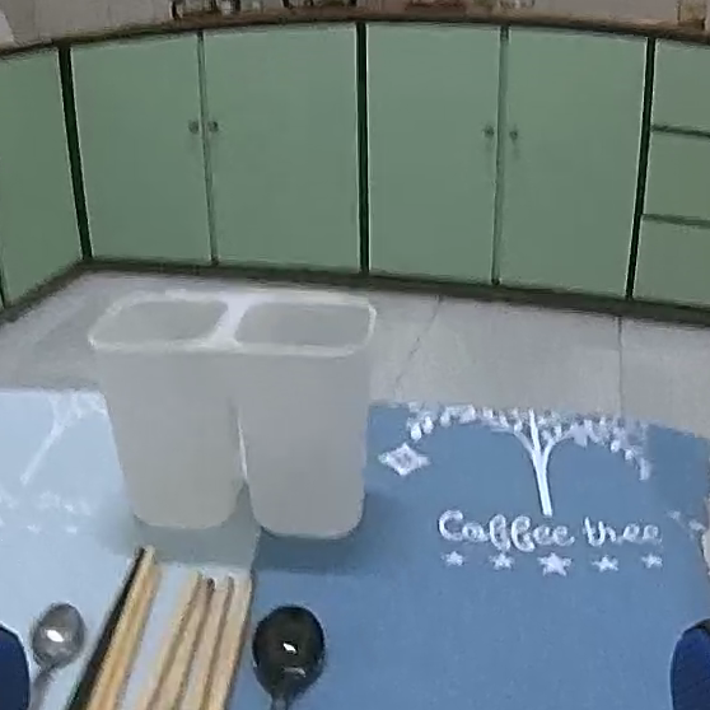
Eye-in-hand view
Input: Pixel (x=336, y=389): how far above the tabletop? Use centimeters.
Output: 9.6
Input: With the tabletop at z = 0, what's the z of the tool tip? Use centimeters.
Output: 18.4
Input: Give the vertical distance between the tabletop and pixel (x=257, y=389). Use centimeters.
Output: 9.5
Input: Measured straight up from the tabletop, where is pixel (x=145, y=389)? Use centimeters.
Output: 9.4
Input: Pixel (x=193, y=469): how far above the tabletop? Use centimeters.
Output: 4.1
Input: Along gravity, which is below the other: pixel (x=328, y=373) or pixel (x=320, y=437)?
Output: pixel (x=320, y=437)
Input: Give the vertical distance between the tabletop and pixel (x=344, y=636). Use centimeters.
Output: 0.0
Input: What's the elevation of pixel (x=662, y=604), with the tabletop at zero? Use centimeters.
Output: 0.0
